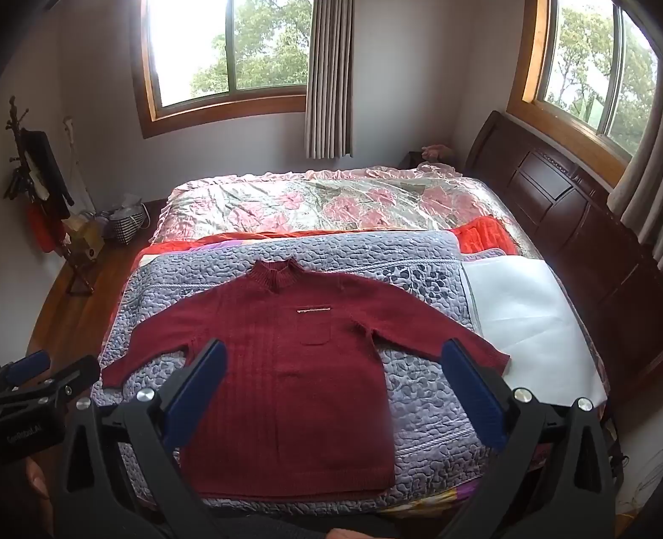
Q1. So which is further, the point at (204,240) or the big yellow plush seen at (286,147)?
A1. I can't tell, because I don't see any big yellow plush.

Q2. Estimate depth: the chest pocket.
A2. About 0.61m.

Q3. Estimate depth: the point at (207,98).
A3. About 1.55m.

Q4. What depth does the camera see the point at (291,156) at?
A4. About 1.97m.

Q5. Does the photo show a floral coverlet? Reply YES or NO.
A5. YES.

